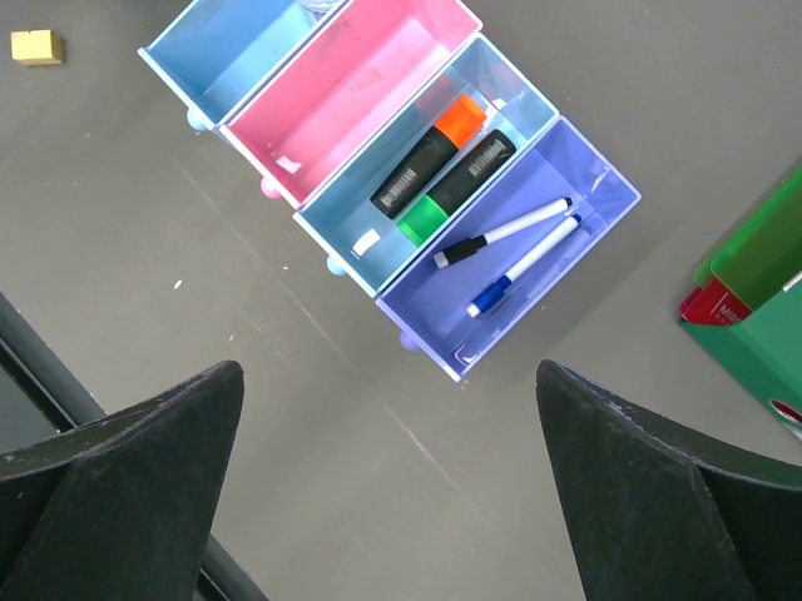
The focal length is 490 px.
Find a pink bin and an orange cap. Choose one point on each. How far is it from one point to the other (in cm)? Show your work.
Pink bin: pixel (369, 61), depth: about 37.9 cm
Orange cap: pixel (460, 122), depth: about 36.4 cm
Offset in the image plane: about 8.7 cm
Depth offset = 37.9 - 36.4 = 1.5 cm
Total distance = sqrt(offset in the image plane^2 + depth offset^2) = sqrt(8.7^2 + 1.5^2) = 8.8 cm
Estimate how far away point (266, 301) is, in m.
0.394
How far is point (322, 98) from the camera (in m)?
0.378
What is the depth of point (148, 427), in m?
0.092
